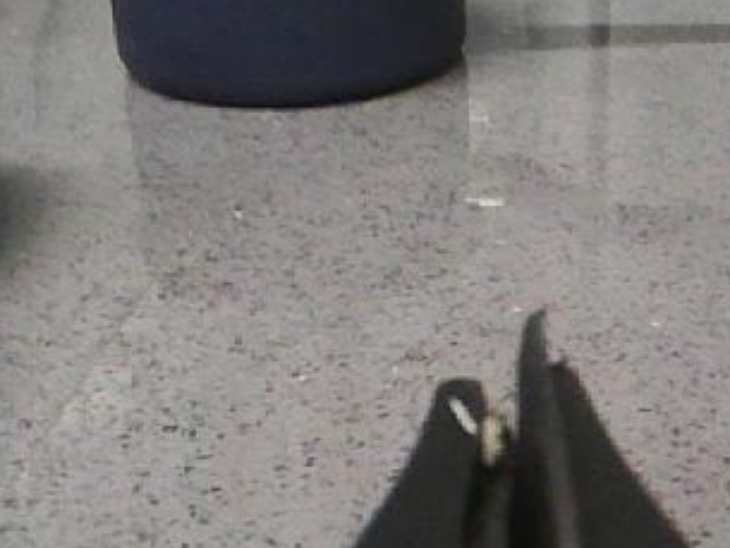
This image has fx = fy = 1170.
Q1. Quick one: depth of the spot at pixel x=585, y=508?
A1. roughly 9 centimeters

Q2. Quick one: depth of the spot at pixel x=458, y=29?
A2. roughly 50 centimeters

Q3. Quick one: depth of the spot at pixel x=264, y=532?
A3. roughly 26 centimeters

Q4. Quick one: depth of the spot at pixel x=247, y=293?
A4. roughly 35 centimeters

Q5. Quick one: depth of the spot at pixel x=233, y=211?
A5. roughly 40 centimeters

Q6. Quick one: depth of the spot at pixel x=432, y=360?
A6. roughly 31 centimeters

